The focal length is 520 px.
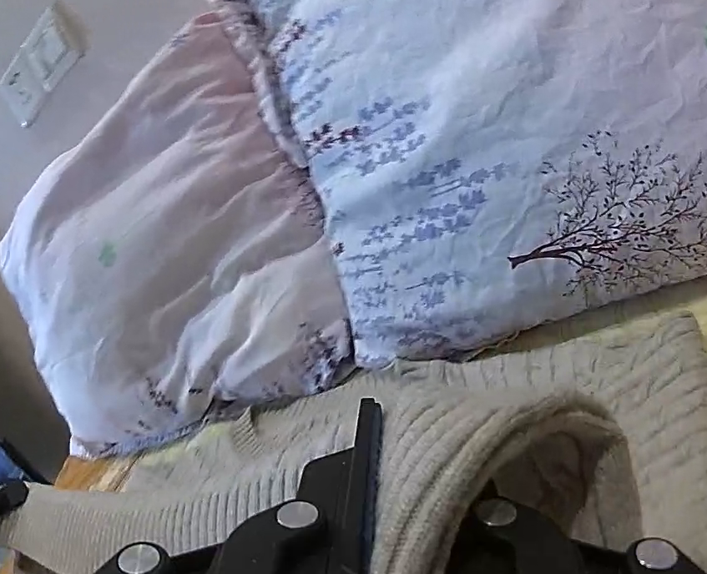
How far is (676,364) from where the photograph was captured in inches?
8.03

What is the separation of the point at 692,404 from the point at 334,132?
0.29 m

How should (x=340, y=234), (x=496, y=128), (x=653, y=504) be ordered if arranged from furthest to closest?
(x=340, y=234) → (x=496, y=128) → (x=653, y=504)

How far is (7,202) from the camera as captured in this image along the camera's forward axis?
686mm

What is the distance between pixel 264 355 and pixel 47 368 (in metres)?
0.36

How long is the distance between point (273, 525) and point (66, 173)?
1.605ft

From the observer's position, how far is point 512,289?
0.30 metres

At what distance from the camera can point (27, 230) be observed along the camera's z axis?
49.6cm

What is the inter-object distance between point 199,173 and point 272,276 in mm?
108

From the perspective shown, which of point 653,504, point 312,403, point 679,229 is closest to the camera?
point 653,504

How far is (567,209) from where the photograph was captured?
265 millimetres

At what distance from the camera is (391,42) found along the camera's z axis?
0.31 meters

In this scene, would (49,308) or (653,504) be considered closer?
(653,504)

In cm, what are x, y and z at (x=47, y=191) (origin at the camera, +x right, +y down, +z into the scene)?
(-32.3, -9.8, 46.7)

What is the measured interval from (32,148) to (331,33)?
1.717ft

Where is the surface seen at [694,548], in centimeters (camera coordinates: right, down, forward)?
(11.6, 9.2, 13.2)

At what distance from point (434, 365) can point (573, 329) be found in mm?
96

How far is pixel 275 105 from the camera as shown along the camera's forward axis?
1.314 feet

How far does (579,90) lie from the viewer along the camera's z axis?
0.24 m

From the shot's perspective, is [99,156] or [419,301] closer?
[419,301]

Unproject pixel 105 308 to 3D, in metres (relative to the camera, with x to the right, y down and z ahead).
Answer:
(-0.249, 0.021, 0.474)

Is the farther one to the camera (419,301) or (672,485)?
(419,301)

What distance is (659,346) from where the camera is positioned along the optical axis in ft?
0.72
